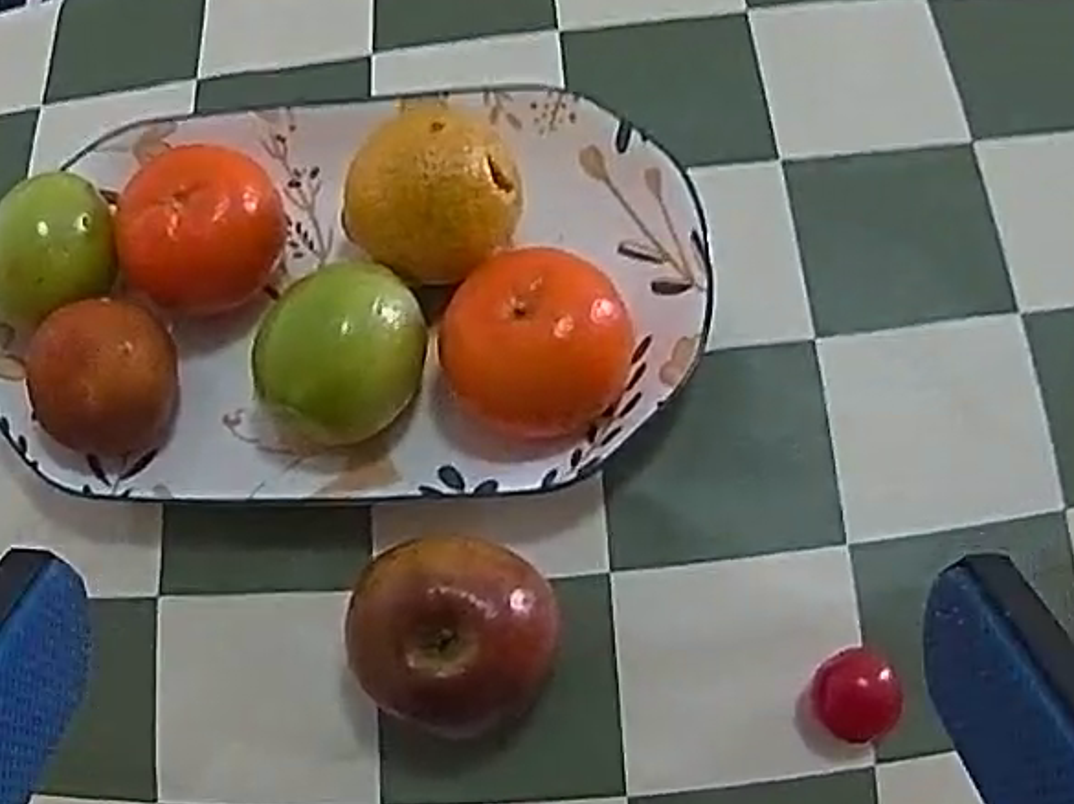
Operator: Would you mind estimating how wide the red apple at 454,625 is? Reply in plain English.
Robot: About 6.2 centimetres.
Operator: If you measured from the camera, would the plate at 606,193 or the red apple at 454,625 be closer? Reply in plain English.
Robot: The red apple, it seems.
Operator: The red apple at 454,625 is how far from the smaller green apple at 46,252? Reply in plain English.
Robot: The distance is about 20.1 centimetres.
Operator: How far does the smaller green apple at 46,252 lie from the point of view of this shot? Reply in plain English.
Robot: Close to 39.0 centimetres.
